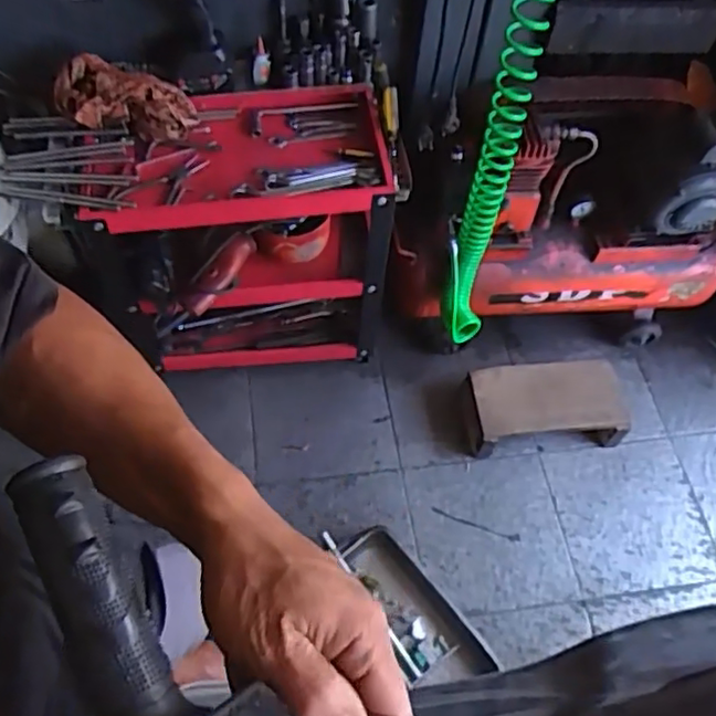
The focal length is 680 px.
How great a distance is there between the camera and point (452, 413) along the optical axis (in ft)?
4.70

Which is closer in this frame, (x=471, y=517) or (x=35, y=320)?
(x=35, y=320)

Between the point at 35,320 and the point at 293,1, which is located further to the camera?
the point at 293,1

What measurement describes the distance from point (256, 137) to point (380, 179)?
0.794 feet

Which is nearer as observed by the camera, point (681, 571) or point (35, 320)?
point (35, 320)

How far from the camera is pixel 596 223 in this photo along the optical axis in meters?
1.32

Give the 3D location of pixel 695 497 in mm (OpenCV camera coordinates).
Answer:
(683, 282, 1413)

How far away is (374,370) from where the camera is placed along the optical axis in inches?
60.02

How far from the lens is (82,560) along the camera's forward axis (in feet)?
0.89

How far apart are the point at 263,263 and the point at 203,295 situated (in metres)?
0.16

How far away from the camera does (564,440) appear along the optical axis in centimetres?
146.4

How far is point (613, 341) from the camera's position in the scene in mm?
1574

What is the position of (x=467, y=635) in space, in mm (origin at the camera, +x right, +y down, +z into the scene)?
(197, 499, 1251)

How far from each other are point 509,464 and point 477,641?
0.35 m

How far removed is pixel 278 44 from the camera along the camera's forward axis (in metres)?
1.14

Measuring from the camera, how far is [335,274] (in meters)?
1.27

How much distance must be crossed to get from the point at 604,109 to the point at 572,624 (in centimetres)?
95.0

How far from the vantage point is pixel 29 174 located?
101.5 centimetres

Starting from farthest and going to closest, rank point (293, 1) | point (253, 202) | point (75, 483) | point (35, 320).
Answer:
point (293, 1) > point (253, 202) > point (35, 320) > point (75, 483)

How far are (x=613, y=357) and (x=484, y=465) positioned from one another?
0.42 m

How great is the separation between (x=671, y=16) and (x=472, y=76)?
353 millimetres

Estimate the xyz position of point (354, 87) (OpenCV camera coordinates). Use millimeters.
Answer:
(-7, -465, 1147)

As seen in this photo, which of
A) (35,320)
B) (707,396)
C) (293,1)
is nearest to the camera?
(35,320)
